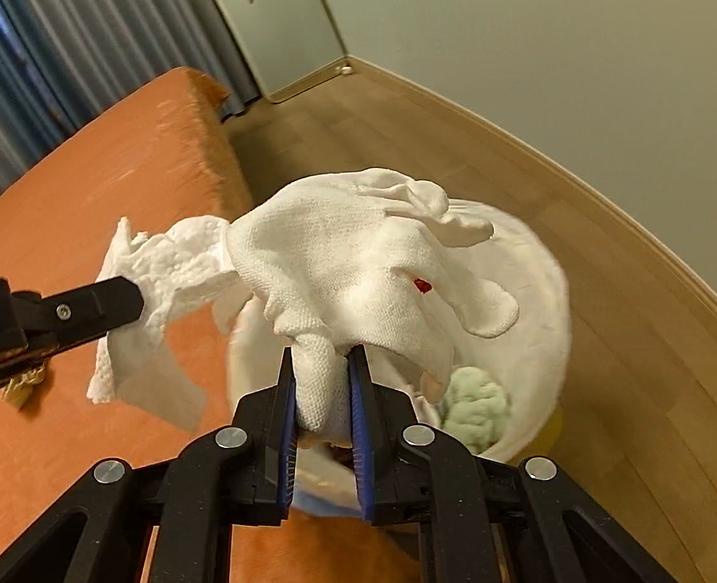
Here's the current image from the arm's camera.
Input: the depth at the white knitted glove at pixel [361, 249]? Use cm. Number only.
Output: 11.9
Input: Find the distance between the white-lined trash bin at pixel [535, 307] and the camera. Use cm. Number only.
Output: 26.1
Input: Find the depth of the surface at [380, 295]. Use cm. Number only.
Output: 11.4
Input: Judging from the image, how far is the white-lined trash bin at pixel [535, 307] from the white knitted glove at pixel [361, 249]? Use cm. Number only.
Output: 18.9
